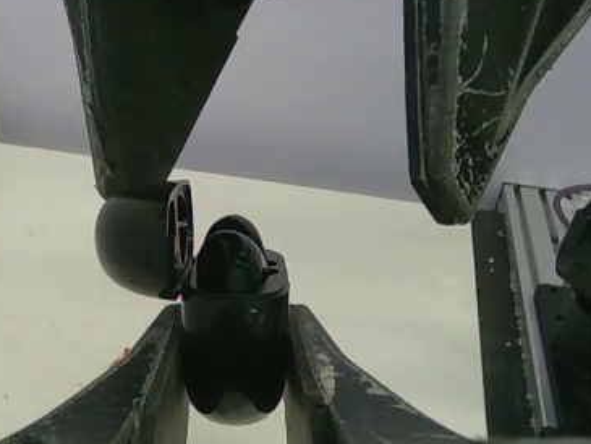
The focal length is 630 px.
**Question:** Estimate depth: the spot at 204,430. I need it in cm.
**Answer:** The distance from the camera to the spot at 204,430 is 45.6 centimetres.

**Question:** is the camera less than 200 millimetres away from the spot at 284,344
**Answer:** Yes

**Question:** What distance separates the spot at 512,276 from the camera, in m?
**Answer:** In this image, the depth of the spot at 512,276 is roughly 0.657 metres.

